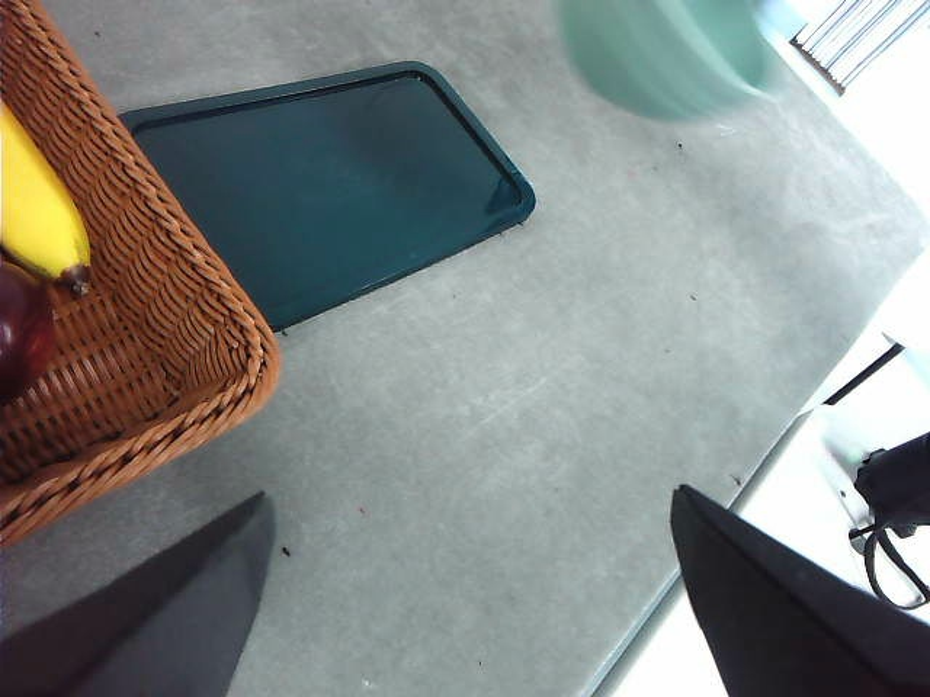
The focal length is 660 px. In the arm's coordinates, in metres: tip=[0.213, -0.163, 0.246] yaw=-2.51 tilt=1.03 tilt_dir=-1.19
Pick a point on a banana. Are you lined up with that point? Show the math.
Banana: pixel (44, 235)
Going straight down, the gripper lands at: (290, 693)
Error right in the picture: about -0.145 m
Error up in the picture: about 0.166 m
Picture right, in the arm's axes = (cos(yaw), sin(yaw)) = (cos(-2.51), sin(-2.51)) = (-0.807, -0.590)
Picture up, in the arm's axes = (-sin(yaw), cos(yaw)) = (0.590, -0.807)
Move = error right * picture right + error up * picture up = -0.145 * (-0.807, -0.590) + 0.166 * (0.590, -0.807) = (0.215, -0.048) m
Target = tip + move = (0.213, -0.163) + (0.215, -0.048) = (0.428, -0.211) m
Length of the move = sqrt(0.215^2 + (-0.048)^2) = 0.220 m
Lined up (within 0.02 m)? 0.220 >= 0.02, so no
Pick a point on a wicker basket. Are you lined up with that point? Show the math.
Wicker basket: pixel (166, 359)
Going straight down, the gripper lands at: (290, 693)
Error right in the picture: about -0.088 m
Error up in the picture: about 0.141 m
Picture right, in the arm's axes = (cos(yaw), sin(yaw)) = (cos(-2.51), sin(-2.51)) = (-0.807, -0.590)
Picture up, in the arm's axes = (-sin(yaw), cos(yaw)) = (0.590, -0.807)
Move = error right * picture right + error up * picture up = -0.088 * (-0.807, -0.590) + 0.141 * (0.590, -0.807) = (0.154, -0.062) m
Target = tip + move = (0.213, -0.163) + (0.154, -0.062) = (0.367, -0.225) m
Length of the move = sqrt(0.154^2 + (-0.062)^2) = 0.166 m
Lined up (within 0.02 m)? 0.166 >= 0.02, so no
